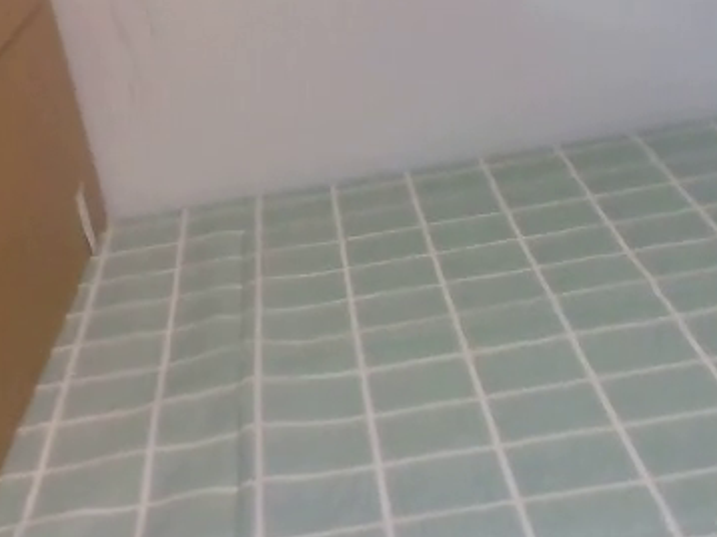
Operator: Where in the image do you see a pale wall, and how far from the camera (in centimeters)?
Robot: (483, 15), 74.1 centimetres
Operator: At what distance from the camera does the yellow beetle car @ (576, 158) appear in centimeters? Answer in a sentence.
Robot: I don't see the yellow beetle car anywhere in the frame.
